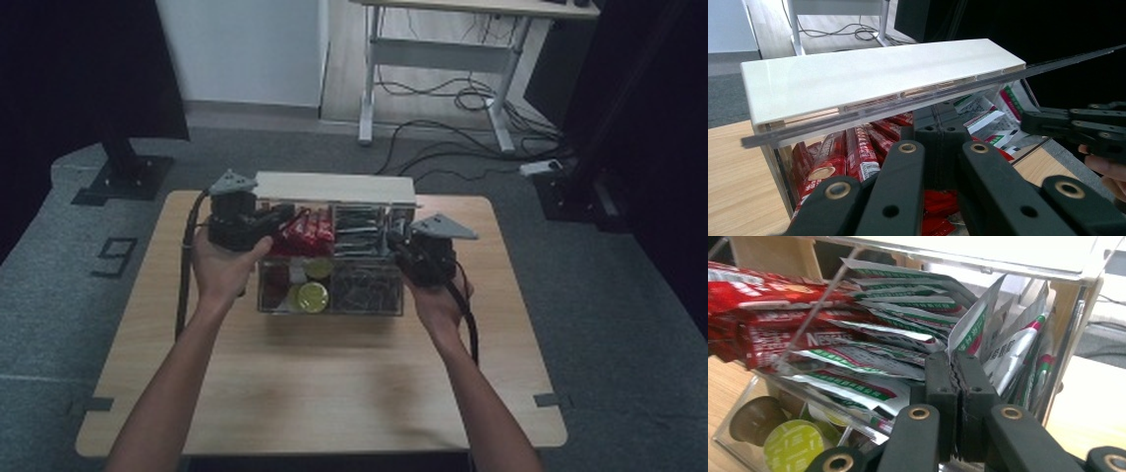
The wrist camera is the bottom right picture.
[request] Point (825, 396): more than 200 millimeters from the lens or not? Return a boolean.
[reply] false
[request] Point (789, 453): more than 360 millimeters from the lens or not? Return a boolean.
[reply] false
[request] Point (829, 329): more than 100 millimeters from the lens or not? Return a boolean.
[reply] true
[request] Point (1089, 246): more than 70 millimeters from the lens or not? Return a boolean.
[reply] true
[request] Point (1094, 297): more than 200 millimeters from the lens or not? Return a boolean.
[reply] false
